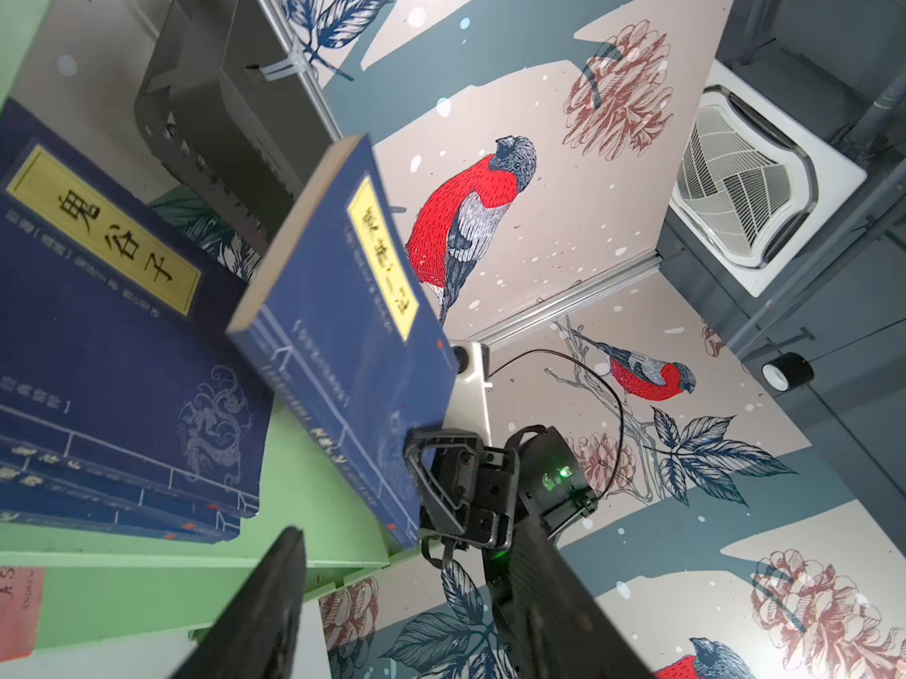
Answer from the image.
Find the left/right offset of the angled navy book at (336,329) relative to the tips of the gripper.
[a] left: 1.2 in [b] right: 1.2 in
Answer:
[a]
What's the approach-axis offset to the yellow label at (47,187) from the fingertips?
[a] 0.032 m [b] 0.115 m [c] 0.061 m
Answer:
[b]
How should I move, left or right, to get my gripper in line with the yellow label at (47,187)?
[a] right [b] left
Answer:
[b]
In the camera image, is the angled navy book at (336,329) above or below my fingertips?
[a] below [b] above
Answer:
[b]
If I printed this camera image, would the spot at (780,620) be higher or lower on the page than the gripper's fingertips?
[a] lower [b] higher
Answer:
[a]
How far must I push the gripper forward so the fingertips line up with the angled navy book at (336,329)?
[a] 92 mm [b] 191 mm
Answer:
[a]
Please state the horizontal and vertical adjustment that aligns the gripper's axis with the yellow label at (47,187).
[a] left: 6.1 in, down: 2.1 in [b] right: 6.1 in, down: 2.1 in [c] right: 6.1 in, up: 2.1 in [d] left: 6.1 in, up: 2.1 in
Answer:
[d]
